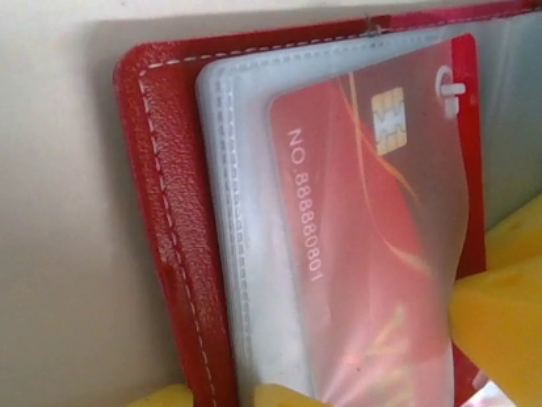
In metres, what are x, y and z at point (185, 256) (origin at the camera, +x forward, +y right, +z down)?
(0.080, -0.013, 0.008)

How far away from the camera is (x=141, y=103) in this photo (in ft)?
0.241

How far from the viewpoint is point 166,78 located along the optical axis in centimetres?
7.5

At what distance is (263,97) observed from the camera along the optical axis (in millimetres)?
79

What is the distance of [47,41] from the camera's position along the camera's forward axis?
0.071m

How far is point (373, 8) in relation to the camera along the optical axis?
10.5 cm

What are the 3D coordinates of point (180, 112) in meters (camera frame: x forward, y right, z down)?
(0.077, -0.014, -0.014)

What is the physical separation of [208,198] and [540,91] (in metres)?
0.099

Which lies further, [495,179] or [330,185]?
[495,179]

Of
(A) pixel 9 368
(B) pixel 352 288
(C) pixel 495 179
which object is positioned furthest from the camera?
(C) pixel 495 179

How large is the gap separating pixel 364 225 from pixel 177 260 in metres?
0.035

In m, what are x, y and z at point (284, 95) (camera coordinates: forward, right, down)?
(0.081, 0.002, -0.017)

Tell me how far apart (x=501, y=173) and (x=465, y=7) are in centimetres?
4.3

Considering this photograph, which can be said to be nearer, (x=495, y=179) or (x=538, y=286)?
(x=538, y=286)

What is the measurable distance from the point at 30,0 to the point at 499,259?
0.111 meters

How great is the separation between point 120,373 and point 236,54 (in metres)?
0.056

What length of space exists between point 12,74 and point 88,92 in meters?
0.011

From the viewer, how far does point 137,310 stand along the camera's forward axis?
0.085 metres

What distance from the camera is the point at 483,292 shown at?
0.343 feet

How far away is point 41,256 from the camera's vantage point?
0.245ft

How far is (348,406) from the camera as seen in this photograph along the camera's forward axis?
10.1cm

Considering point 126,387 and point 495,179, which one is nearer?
point 126,387

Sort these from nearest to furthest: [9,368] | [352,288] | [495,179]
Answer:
[9,368], [352,288], [495,179]
